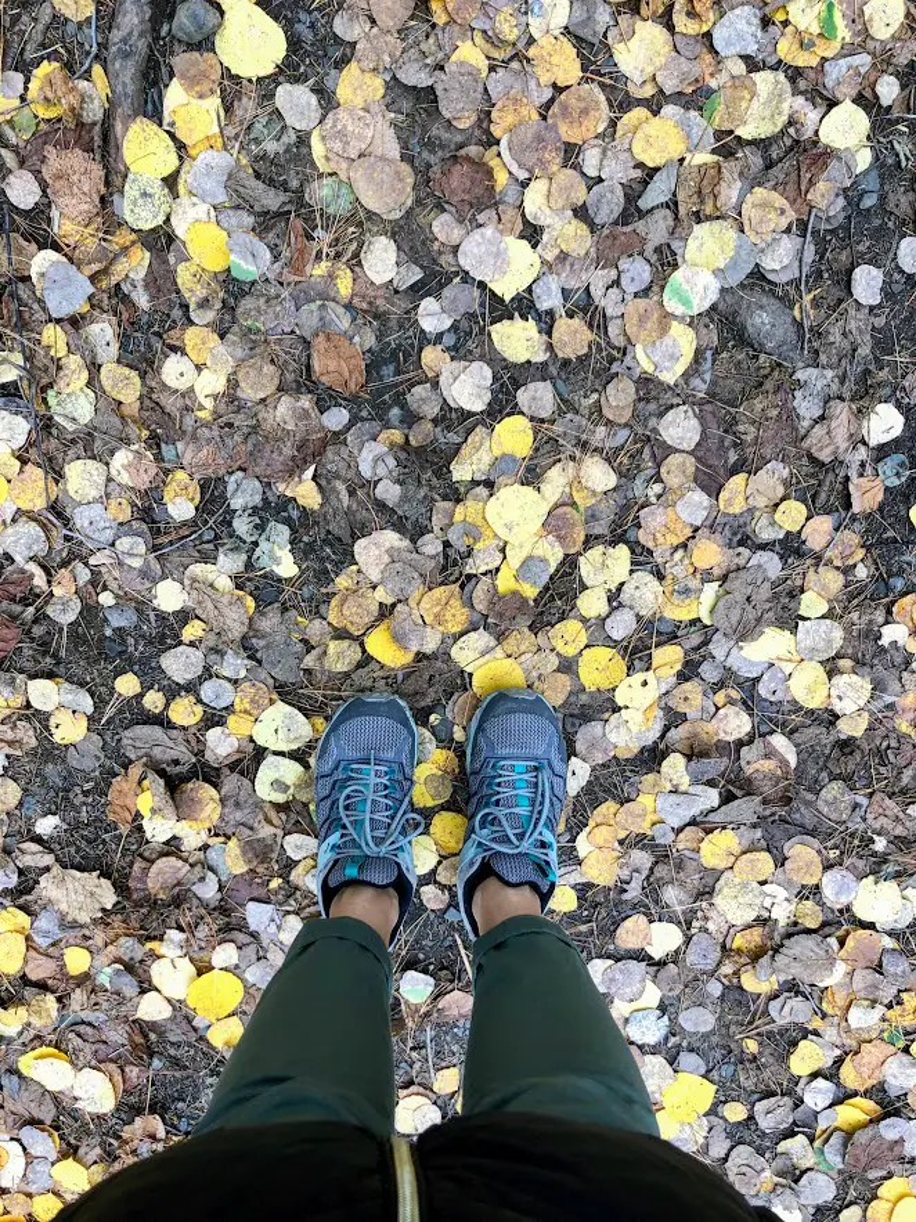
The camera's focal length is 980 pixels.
Work out how long the blue hiking shoe at (x=514, y=796) is. [millimeters] Roughly is fine. Don't use digits.
two hundred fifty-six millimetres
How wide is the blue hiking shoe at (x=514, y=796) from the gripper's point of view (millimeters)? Roughly is fine. Don't use digits.
ninety-four millimetres
How far should the jaws open to grab the twig on ground at (x=804, y=283) (millimeters)? Roughly is fine. Don't use digits.
six millimetres
How far do you reckon the small rock at (x=761, y=321) is from the twig on ground at (x=804, y=283) (millimeters)? Roughly is fine. Don't use digits.
fifty-seven millimetres
